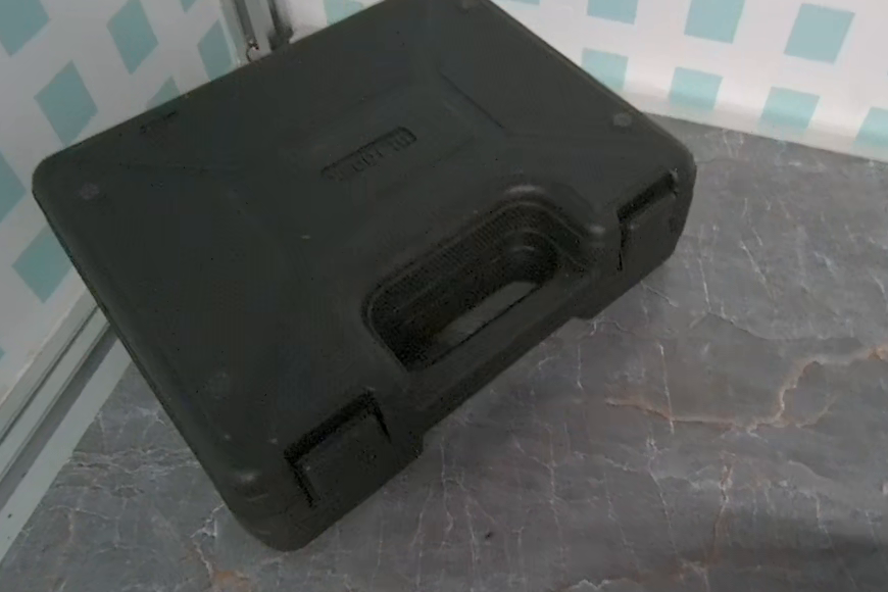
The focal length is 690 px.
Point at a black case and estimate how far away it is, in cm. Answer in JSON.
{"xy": [352, 234], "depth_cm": 29.0}
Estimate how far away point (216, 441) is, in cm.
23.6
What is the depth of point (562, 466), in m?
0.31
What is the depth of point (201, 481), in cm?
29.7
